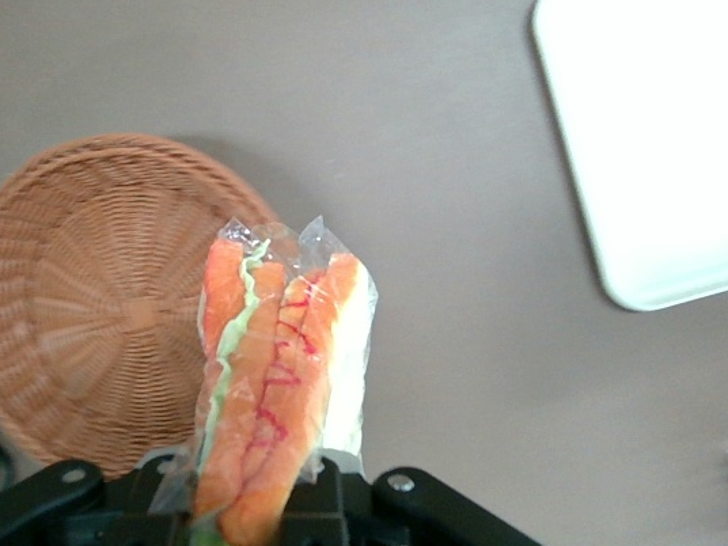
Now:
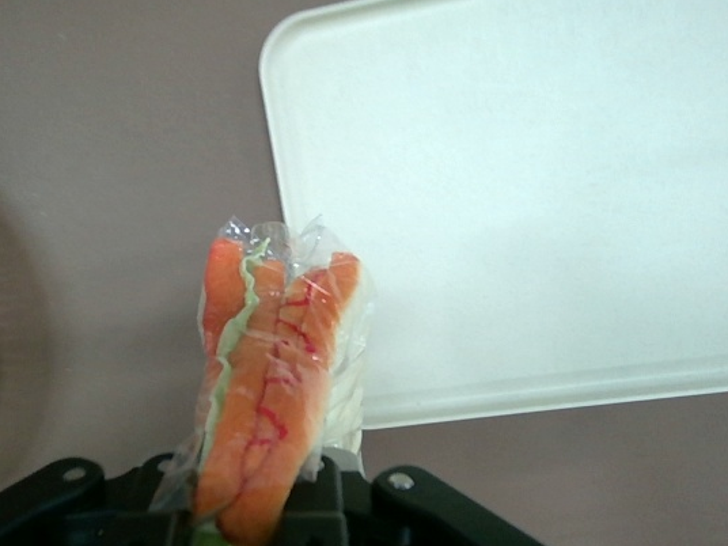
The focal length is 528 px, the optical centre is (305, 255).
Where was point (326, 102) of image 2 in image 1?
[588, 43]
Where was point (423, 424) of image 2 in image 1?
[695, 299]
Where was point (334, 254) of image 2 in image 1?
moved
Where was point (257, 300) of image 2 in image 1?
moved
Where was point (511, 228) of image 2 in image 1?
out of view
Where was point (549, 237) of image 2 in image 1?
out of view
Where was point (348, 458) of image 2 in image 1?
moved
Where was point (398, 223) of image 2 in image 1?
[660, 134]
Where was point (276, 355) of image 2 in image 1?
moved
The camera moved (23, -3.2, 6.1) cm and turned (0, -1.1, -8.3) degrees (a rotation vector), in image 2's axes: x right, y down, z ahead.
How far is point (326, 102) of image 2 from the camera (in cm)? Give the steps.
Same point in image 1: (588, 43)
Lens distortion: small
With the camera's turn undone = (588, 43) rotated by (0, 1.1, 8.3) degrees = (629, 85)
Parallax in x = 629 - 326 = 303 px
Pixels from centre = 629 - 305 = 324 px
Depth = (focal length * move right - pixels from centre * move ahead) / parallax = (528 * 23 - 324 * 6.1) / 303 = (12144 - 1976.4) / 303 = 10167.6 / 303 = 33.6 cm
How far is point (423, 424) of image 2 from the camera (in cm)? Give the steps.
Same point in image 1: (695, 299)
Lens distortion: small
With the camera's turn undone = (695, 299) rotated by (0, 1.1, 8.3) degrees = (700, 357)
Parallax in x = 700 - 423 = 277 px
Pixels from centre = 700 - 305 = 395 px
Depth = (focal length * move right - pixels from centre * move ahead) / parallax = (528 * 23 - 395 * 6.1) / 277 = (12144 - 2409.5) / 277 = 9734.5 / 277 = 35.1 cm
